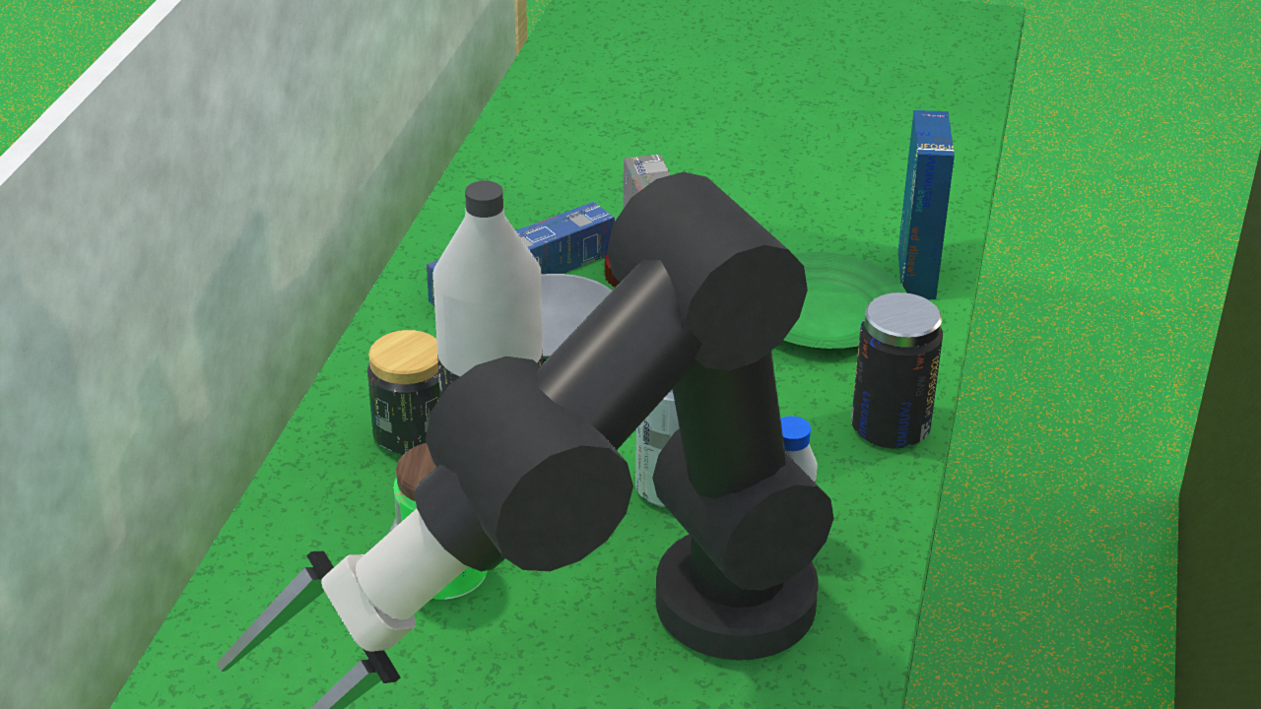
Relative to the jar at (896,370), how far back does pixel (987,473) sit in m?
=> approximately 1.23 meters
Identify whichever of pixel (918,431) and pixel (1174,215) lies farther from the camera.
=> pixel (1174,215)
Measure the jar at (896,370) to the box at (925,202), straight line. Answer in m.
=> approximately 0.25 meters
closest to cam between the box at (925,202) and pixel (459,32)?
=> the box at (925,202)
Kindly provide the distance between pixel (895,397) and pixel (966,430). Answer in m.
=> approximately 1.33 meters
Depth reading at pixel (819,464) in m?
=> approximately 1.75 meters
